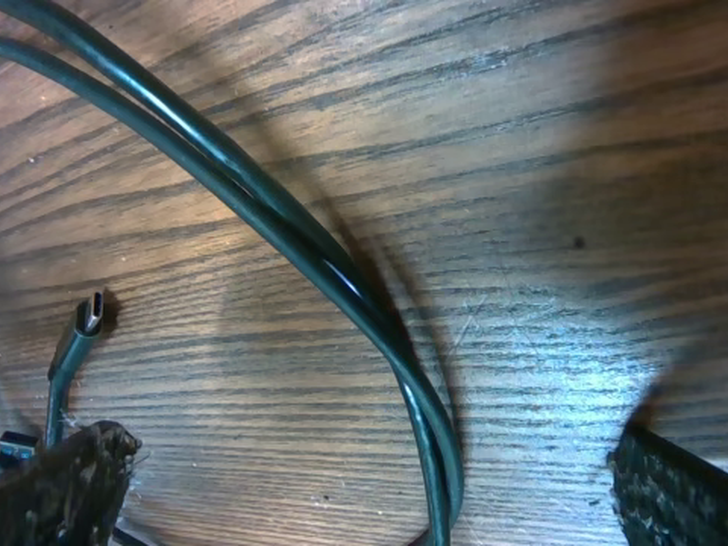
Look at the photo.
The distance from the camera to the spot at (35, 305) comes out to 149 mm.
The camera sees the small plug @ (93, 317) at a depth of 130 mm.
Looking through the camera, the spot at (618, 282) is about 81 mm away.
The Euclidean distance from the spot at (618, 282) to the small plug @ (93, 317) measures 124 mm.
Of the two, the spot at (99, 417) and the spot at (144, 269), the one nearest the camera is the spot at (144, 269).
